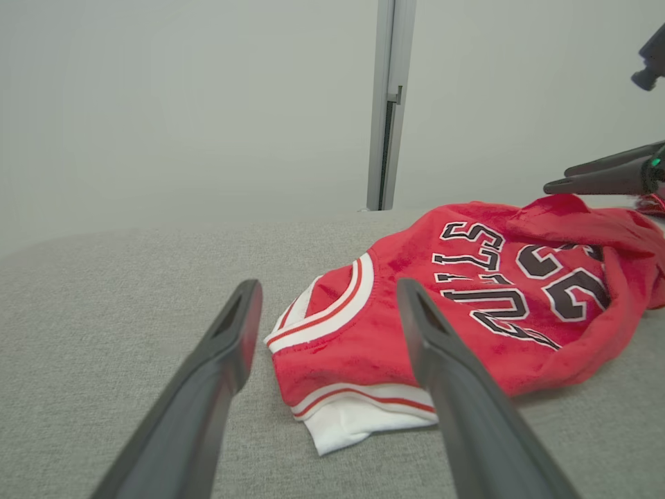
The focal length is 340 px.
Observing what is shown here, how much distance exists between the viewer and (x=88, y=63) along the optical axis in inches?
24.33

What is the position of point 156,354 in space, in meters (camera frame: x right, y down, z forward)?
(-0.123, 0.074, 0.233)

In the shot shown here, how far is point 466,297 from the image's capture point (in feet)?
0.825

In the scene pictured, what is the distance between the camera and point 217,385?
7.0 centimetres

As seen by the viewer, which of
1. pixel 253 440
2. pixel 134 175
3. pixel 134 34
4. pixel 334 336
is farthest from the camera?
pixel 134 175

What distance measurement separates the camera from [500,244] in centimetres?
30.8

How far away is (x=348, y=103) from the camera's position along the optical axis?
0.695m

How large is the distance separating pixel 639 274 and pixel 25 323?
48.4 centimetres

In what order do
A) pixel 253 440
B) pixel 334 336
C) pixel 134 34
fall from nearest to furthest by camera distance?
pixel 253 440 → pixel 334 336 → pixel 134 34

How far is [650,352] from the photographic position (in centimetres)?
22.7

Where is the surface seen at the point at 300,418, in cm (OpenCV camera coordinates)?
(-1.8, 9.6, 18.6)

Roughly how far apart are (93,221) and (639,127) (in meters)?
1.253

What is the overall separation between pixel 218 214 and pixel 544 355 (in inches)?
28.13

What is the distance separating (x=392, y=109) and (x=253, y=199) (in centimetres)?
35.8

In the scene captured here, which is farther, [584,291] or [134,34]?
[134,34]

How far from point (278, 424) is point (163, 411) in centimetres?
14.5

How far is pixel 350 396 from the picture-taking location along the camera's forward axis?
18.4 cm

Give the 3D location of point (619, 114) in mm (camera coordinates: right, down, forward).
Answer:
(633, -300, 718)

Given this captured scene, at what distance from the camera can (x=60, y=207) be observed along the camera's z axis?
738mm

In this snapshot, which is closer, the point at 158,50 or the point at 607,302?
the point at 607,302

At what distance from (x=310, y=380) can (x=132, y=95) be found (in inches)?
27.72

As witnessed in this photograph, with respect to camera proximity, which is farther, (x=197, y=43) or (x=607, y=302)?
(x=197, y=43)

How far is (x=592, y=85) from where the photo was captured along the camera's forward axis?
0.690 meters
